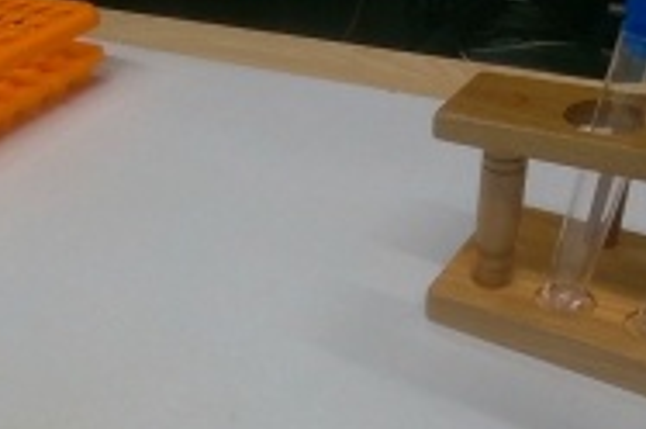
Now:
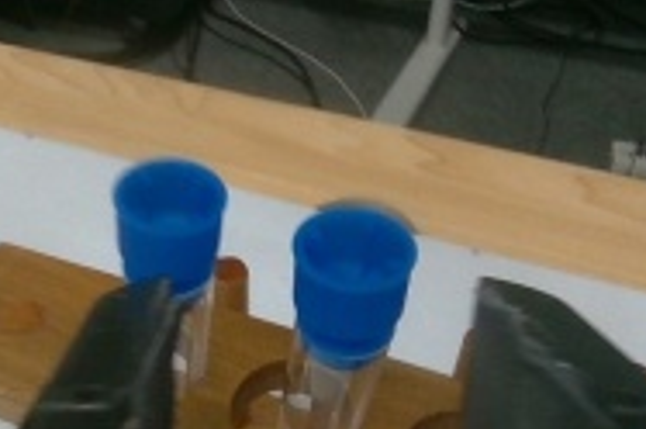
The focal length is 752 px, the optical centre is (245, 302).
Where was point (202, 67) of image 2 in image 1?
hidden
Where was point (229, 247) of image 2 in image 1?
hidden
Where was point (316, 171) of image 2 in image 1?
hidden
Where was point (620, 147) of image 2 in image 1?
out of view
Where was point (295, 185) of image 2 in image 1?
hidden
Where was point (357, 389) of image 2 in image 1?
out of view
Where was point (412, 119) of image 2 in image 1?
out of view
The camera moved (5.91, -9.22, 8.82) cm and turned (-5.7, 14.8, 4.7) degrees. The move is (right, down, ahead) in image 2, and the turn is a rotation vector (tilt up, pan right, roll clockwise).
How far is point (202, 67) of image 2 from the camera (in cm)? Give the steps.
Same point in image 1: hidden, so can't triangulate
Estimated depth ≈ 161.6 cm
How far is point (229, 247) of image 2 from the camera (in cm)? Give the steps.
Same point in image 1: hidden, so can't triangulate
Estimated depth ≈ 28.5 cm
